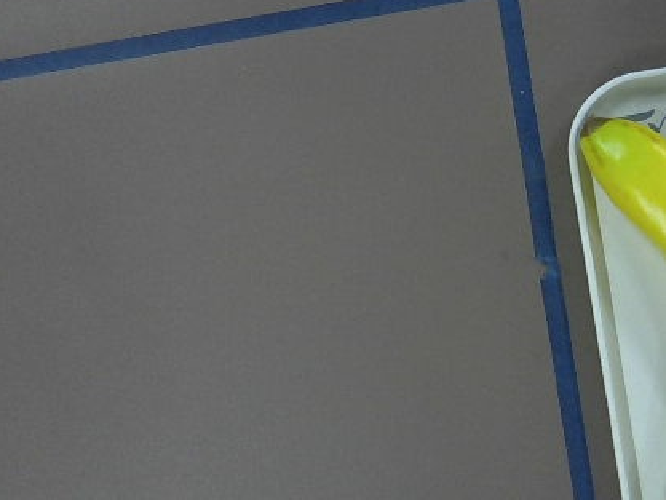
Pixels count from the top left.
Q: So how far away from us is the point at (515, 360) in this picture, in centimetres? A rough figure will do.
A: That's 35 centimetres.
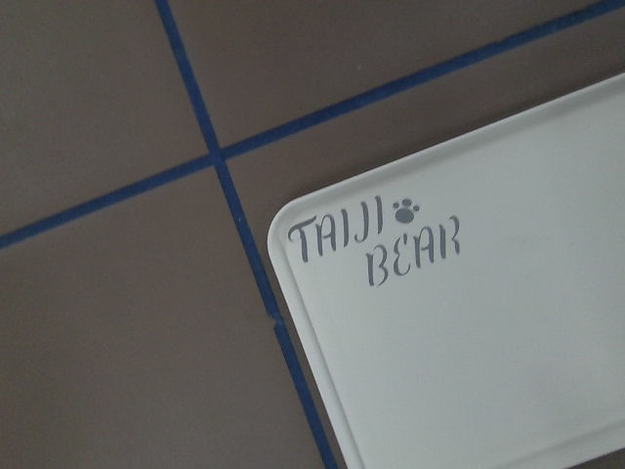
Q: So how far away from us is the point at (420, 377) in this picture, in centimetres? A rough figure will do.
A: That's 36 centimetres.
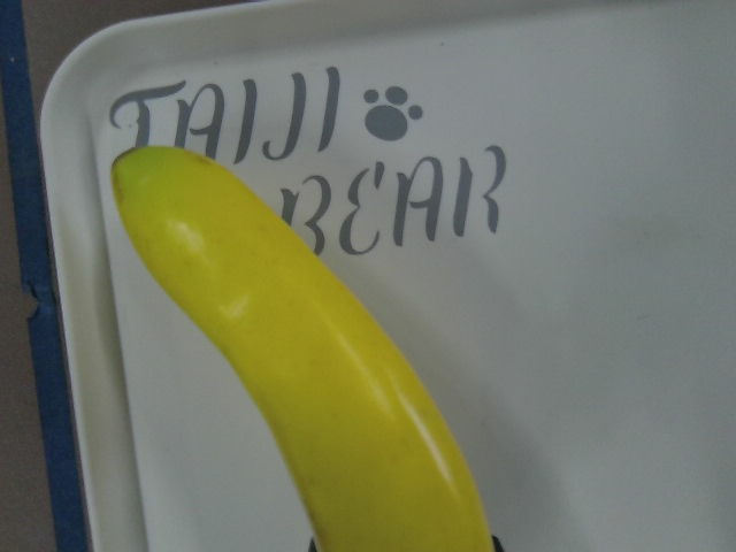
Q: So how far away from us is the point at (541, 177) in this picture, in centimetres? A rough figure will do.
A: That's 18 centimetres.
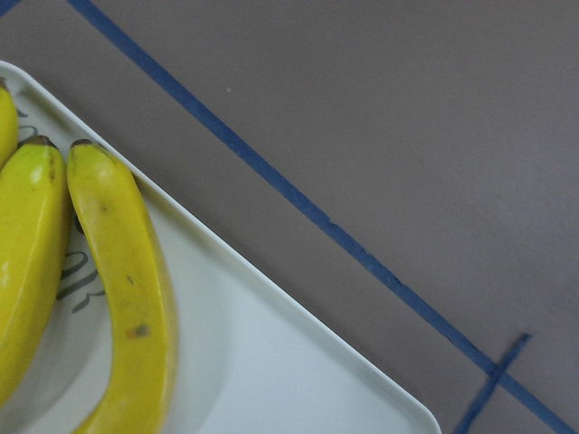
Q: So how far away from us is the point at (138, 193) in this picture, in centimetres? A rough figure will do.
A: That's 23 centimetres.
